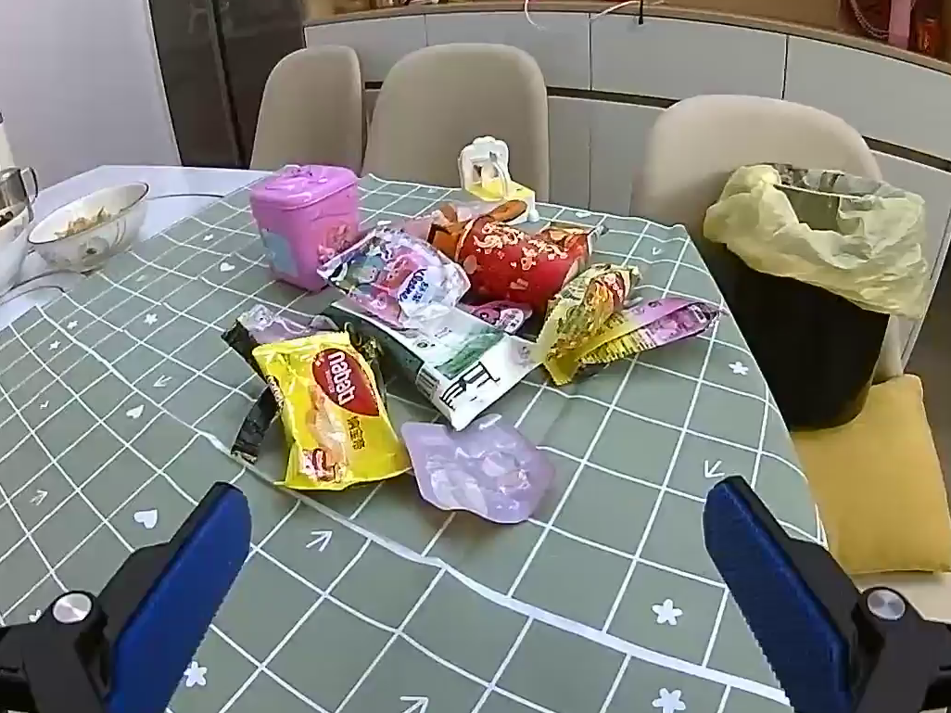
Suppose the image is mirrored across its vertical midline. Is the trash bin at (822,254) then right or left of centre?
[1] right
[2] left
2
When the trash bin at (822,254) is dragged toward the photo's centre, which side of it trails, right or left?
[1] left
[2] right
2
